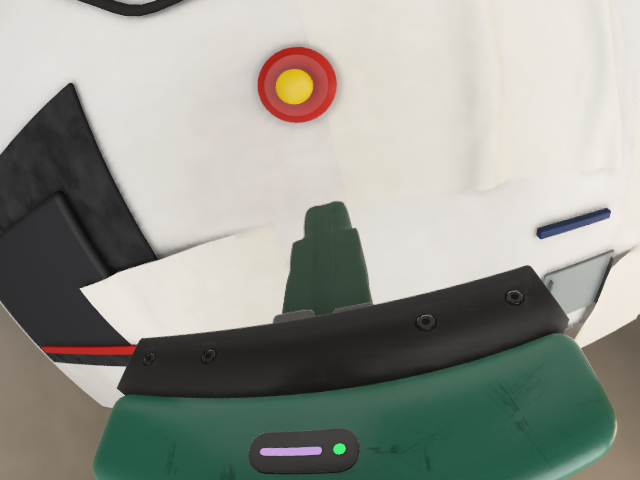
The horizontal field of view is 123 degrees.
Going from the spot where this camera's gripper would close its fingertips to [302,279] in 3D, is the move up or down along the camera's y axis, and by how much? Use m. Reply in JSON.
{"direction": "down", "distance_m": 0.023}

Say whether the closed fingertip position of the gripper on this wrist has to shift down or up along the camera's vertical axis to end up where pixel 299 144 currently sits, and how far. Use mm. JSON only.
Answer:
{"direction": "up", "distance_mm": 76}

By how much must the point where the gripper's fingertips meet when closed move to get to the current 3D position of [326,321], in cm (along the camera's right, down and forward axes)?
(-0.3, 2.8, -8.7)

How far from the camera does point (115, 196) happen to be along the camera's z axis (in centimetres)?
27.5

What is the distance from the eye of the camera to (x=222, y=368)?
6.1cm

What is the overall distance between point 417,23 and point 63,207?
421 mm

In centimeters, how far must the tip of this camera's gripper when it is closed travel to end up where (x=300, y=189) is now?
13.8

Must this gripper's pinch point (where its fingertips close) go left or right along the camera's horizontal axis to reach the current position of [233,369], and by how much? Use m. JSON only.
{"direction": "left", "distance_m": 0.024}

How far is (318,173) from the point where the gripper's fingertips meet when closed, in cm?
13.2

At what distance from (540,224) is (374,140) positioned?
0.237 meters

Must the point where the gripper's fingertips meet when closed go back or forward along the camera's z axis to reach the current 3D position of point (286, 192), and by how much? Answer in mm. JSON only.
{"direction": "forward", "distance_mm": 132}

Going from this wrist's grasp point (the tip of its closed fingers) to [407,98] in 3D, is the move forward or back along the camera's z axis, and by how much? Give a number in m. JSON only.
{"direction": "forward", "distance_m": 0.080}

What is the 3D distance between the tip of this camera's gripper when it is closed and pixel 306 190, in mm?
137

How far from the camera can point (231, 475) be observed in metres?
0.038

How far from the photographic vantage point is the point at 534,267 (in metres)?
0.333

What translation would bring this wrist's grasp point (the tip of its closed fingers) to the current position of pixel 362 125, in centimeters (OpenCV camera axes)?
(3.3, -9.1, 9.5)

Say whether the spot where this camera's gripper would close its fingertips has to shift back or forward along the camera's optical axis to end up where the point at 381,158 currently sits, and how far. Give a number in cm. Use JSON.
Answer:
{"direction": "forward", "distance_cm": 11.2}

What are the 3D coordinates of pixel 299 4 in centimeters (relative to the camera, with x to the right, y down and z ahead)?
(-1.7, -19.2, 19.0)

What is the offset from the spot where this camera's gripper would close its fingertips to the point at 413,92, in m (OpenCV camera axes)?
(0.076, -0.118, 0.077)

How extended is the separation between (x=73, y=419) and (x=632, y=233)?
2.489 metres
